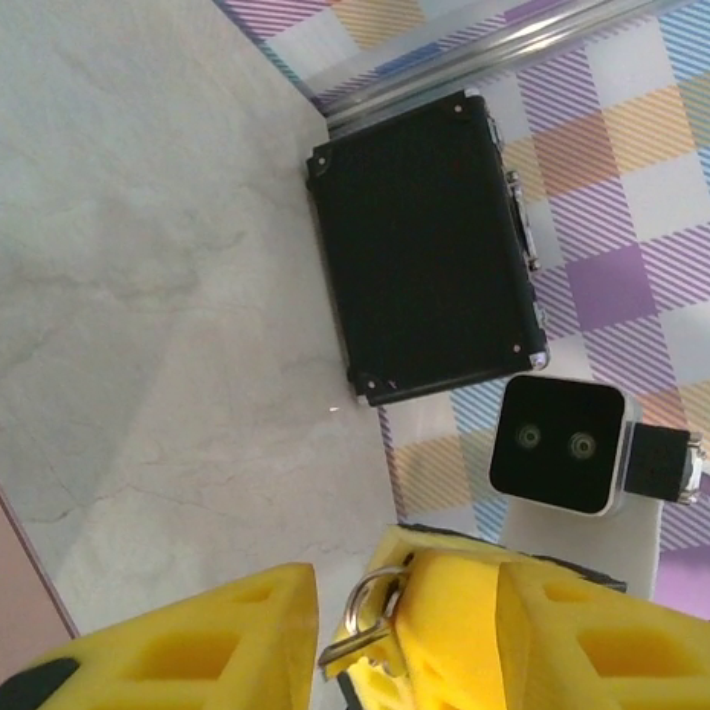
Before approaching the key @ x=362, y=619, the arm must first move 1 cm left and 2 cm down.
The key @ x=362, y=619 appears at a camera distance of 11 cm.
